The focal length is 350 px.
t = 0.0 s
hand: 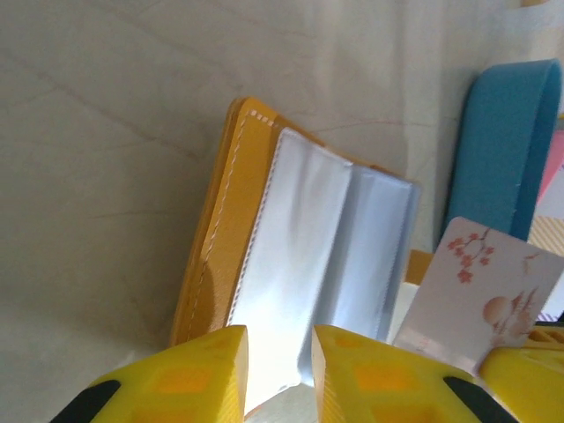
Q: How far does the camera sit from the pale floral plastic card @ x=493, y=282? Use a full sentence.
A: The depth of the pale floral plastic card @ x=493, y=282 is 5.3 inches.
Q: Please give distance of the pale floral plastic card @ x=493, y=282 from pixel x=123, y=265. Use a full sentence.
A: Going straight from the pale floral plastic card @ x=493, y=282 to pixel x=123, y=265 covers 5.3 inches.
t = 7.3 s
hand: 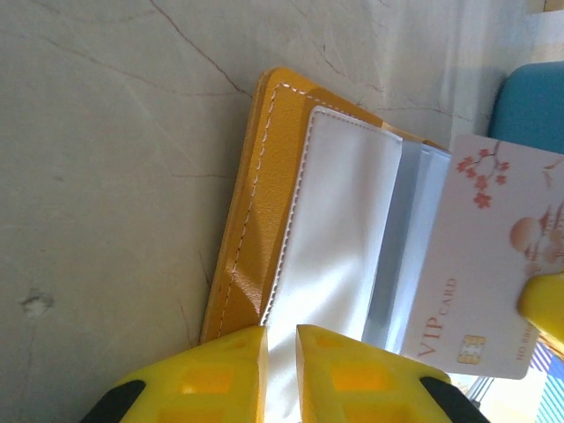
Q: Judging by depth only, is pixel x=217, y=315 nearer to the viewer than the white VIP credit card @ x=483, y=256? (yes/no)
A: yes
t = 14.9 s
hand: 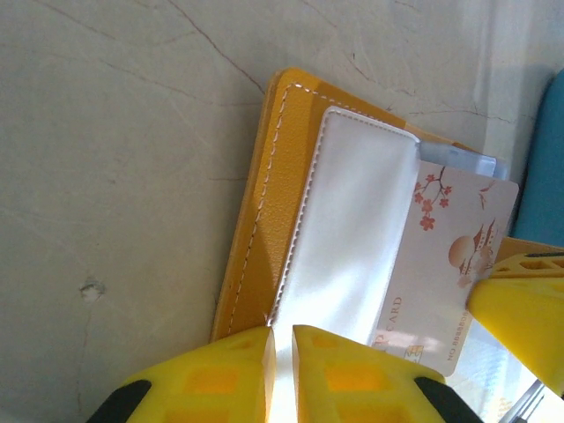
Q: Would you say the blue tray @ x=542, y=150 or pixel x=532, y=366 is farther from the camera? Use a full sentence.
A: Of the blue tray @ x=542, y=150 and pixel x=532, y=366, the more distant from the viewpoint is the blue tray @ x=542, y=150.
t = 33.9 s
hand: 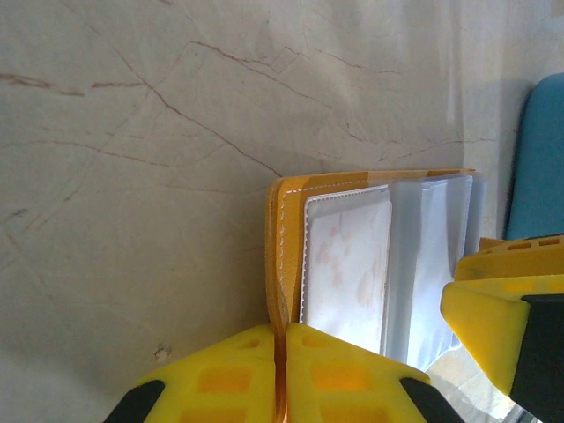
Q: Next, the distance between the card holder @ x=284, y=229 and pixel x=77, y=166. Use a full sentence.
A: The straight-line distance between the card holder @ x=284, y=229 and pixel x=77, y=166 is 2.0 inches.
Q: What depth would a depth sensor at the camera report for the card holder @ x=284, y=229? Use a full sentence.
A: Along the camera's viewing axis, the card holder @ x=284, y=229 is 3.7 inches out.
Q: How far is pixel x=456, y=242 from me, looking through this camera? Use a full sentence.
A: Pixel x=456, y=242 is at a depth of 7.1 inches.
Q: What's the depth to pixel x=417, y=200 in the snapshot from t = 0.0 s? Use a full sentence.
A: The distance from the camera to pixel x=417, y=200 in the snapshot from t = 0.0 s is 7.3 inches.
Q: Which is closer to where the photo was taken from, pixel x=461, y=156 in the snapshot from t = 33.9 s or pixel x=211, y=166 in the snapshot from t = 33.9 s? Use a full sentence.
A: Out of pixel x=461, y=156 in the snapshot from t = 33.9 s and pixel x=211, y=166 in the snapshot from t = 33.9 s, closest to the camera is pixel x=211, y=166 in the snapshot from t = 33.9 s.
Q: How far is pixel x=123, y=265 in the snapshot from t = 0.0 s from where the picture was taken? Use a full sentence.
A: Along the camera's viewing axis, pixel x=123, y=265 in the snapshot from t = 0.0 s is 3.6 inches out.
